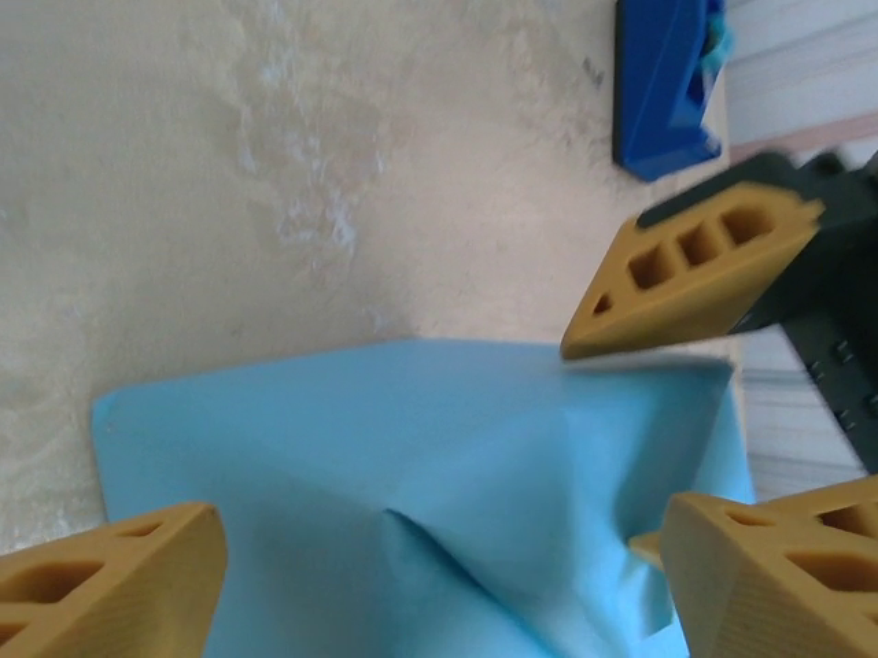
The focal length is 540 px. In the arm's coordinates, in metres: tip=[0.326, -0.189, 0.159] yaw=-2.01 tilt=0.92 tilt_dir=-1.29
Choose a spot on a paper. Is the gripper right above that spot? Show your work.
Paper: at (413, 468)
Where the gripper would land: (438, 520)
Offset right in the picture ≈ -0.004 m
Offset up in the picture ≈ 0.009 m
Picture right, in the arm's axes = (cos(yaw), sin(yaw)) = (cos(-2.01), sin(-2.01)) = (-0.425, -0.905)
Picture up, in the arm's axes = (-sin(yaw), cos(yaw)) = (0.905, -0.425)
Move = offset right × picture right + offset up × picture up = -0.004 × (-0.425, -0.905) + 0.009 × (0.905, -0.425) = (0.010, 0.000) m
Target = tip + move = (0.326, -0.189) + (0.010, 0.000) = (0.336, -0.189) m
Length of the move = √(0.010² + 0.000²) = 0.010 m
Lined up (within 0.02 m)? 0.010 < 0.02, so yes
